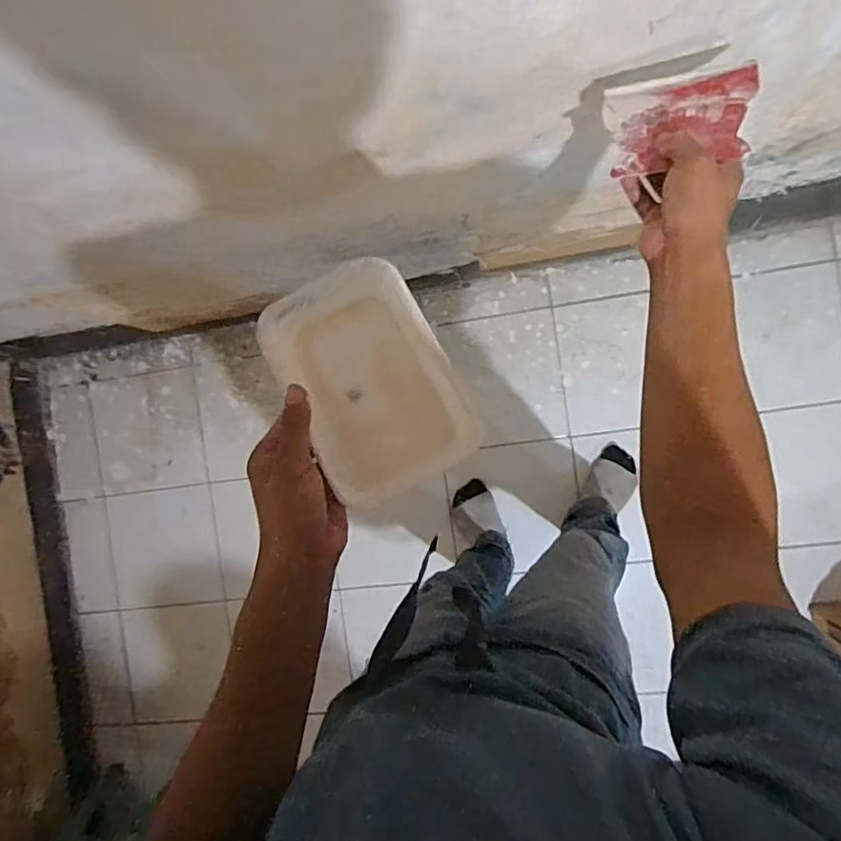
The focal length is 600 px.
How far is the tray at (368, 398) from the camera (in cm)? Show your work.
Edges: (315, 278), (422, 483)
Physical span ~ 17.8 cm
Span in the image = sqrt((422 - 315)**2 + (483 - 278)**2) = 231 px
Distance = focal length * physical span / span in the image = 600 * 17.8 / 231 = 46.2 cm
